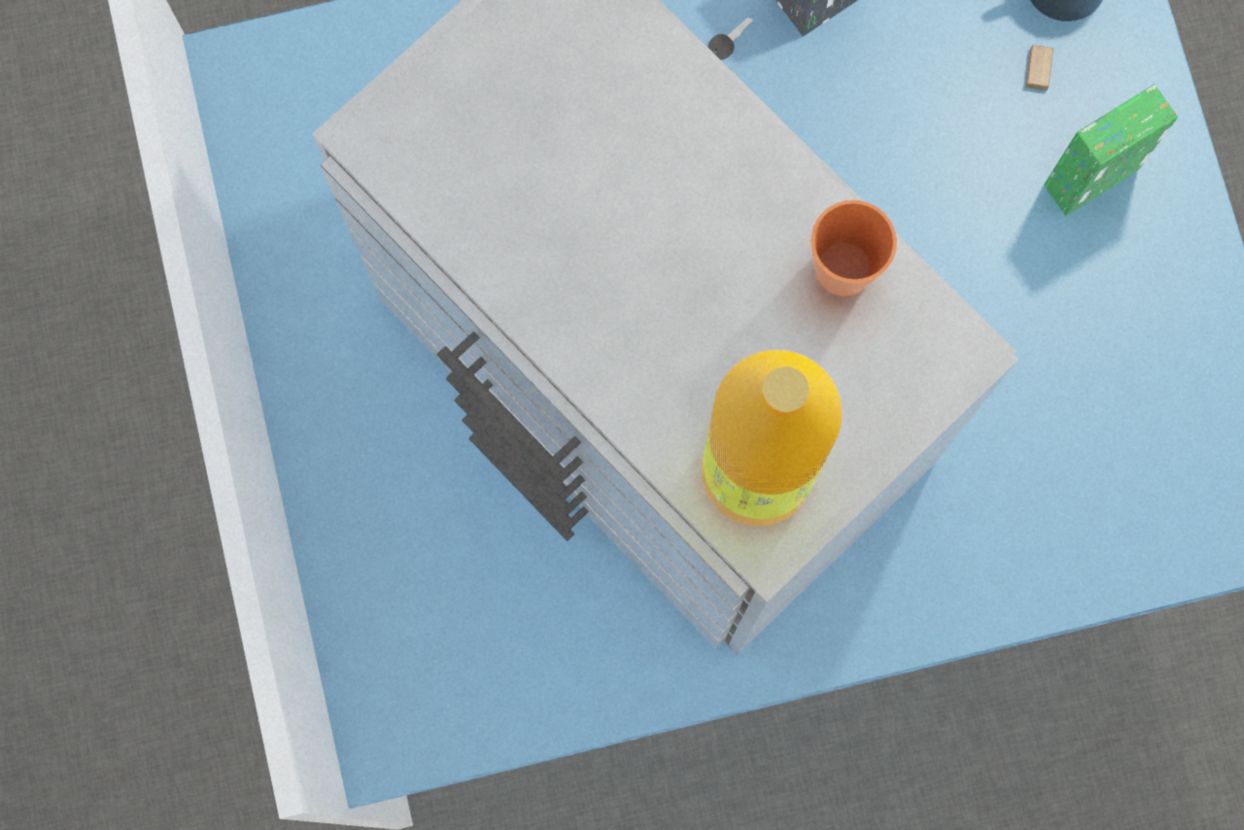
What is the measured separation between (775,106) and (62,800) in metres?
1.283

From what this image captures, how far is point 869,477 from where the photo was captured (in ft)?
5.646

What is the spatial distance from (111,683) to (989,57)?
1359mm

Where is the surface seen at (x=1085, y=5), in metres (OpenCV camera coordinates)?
(0.476, -0.421, 2.258)

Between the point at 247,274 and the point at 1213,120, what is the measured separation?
4.570ft

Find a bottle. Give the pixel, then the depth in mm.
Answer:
[769,436], 1454 mm

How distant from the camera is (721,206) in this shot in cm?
176.4

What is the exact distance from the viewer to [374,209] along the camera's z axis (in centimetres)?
177.9

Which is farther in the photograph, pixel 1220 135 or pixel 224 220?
pixel 1220 135

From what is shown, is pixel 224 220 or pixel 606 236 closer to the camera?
pixel 606 236

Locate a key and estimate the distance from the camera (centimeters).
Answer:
[726,41], 229.1 centimeters

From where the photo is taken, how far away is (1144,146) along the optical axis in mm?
2139

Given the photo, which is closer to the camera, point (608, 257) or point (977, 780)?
point (608, 257)

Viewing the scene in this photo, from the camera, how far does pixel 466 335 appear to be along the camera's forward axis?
1.863 m

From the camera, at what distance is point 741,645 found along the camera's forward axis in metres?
2.072

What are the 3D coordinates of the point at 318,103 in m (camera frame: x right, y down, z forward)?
(-0.316, -0.324, 2.282)

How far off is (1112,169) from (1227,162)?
85.4 centimetres

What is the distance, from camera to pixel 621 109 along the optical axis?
178.0 centimetres

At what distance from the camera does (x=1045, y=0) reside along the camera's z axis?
7.449 ft
